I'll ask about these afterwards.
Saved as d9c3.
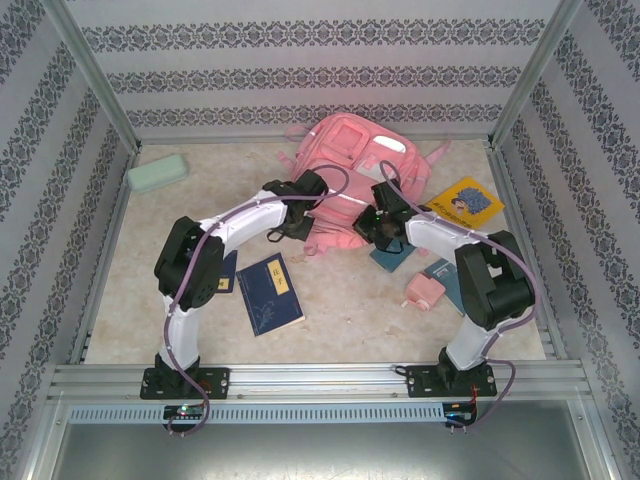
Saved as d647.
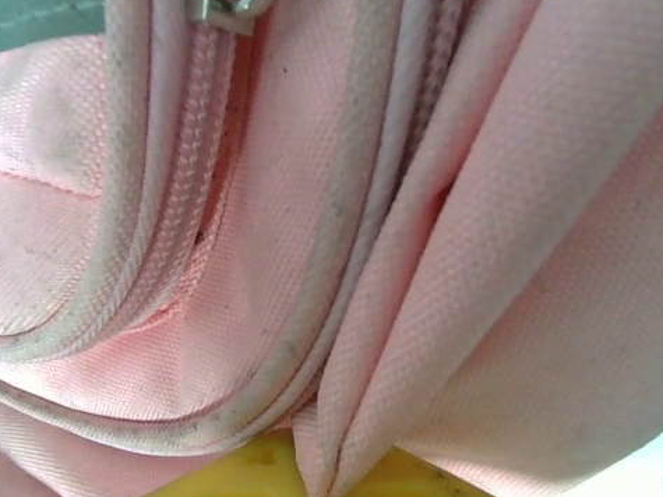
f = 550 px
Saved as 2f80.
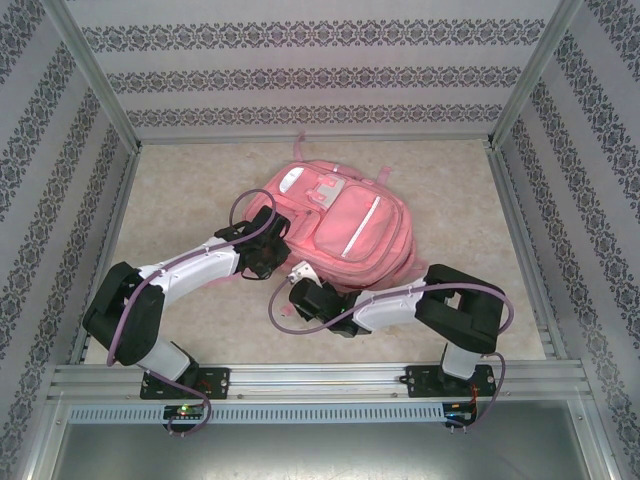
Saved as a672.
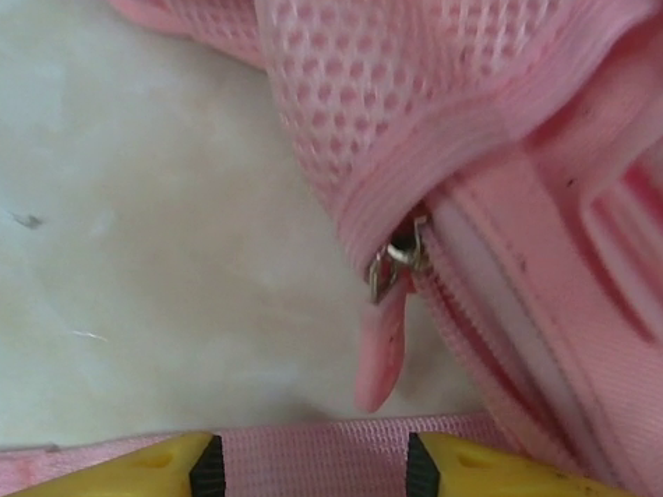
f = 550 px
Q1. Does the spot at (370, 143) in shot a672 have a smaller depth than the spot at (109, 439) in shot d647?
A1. yep

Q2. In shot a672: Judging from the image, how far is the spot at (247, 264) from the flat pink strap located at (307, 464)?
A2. 0.047 m

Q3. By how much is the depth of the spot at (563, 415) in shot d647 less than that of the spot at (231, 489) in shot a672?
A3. 0.030 m

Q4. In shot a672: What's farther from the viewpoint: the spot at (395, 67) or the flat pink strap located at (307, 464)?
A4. the flat pink strap located at (307, 464)

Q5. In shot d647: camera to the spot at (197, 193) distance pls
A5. 0.083 m

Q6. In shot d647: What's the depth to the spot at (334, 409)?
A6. 0.072 m

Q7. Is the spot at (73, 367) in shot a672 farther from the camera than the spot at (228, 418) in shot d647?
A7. yep

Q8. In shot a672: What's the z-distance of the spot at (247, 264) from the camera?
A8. 0.131 m

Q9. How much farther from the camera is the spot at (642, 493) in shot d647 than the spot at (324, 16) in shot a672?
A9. 0.039 m

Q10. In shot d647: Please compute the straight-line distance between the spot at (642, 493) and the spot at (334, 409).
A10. 0.081 m

